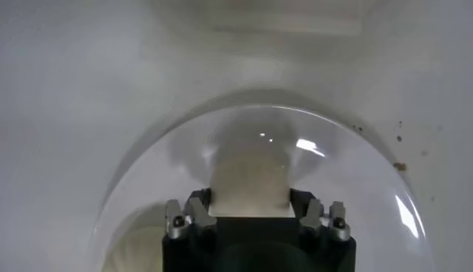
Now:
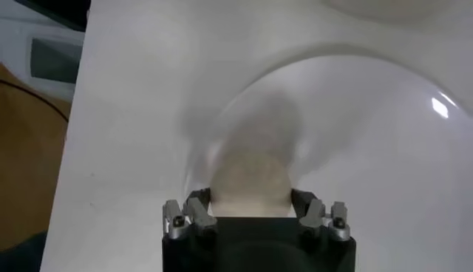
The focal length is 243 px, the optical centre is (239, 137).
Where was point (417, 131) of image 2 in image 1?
[330, 168]
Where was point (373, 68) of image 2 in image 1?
[271, 112]
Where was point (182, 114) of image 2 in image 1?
[83, 190]
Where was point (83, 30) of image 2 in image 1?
hidden
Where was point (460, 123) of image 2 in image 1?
[368, 153]
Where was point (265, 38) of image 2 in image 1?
[160, 96]
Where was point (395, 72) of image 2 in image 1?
[295, 113]
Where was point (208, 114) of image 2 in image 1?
[110, 185]
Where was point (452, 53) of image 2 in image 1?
[352, 82]
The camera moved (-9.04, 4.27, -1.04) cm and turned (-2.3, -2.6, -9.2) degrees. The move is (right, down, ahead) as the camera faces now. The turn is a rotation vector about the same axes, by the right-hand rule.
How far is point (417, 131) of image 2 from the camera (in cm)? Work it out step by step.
Match in image 1: (330, 168)
Lens distortion: small
With the camera's turn undone = (330, 168) rotated by (2.3, 2.6, 9.2) degrees = (337, 174)
Disparity in x = 337 - 417 = -80 px
Pixels from centre = 337 - 239 = 98 px
Depth = (focal length * move right - pixels from centre * move ahead) / disparity = (243 * (-9.04) - 98 * (-1.04)) / (-80) = (-2196.72 - (-101.92)) / (-80) = -2094.8 / (-80) = 26.2 cm
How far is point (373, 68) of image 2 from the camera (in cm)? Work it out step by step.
Match in image 1: (271, 112)
Lens distortion: small
With the camera's turn undone = (271, 112) rotated by (2.3, 2.6, 9.2) degrees = (287, 108)
Disparity in x = 287 - 373 = -86 px
Pixels from centre = 287 - 239 = 48 px
Depth = (focal length * move right - pixels from centre * move ahead) / disparity = (243 * (-9.04) - 48 * (-1.04)) / (-86) = (-2196.72 - (-49.92)) / (-86) = -2146.8 / (-86) = 25.0 cm
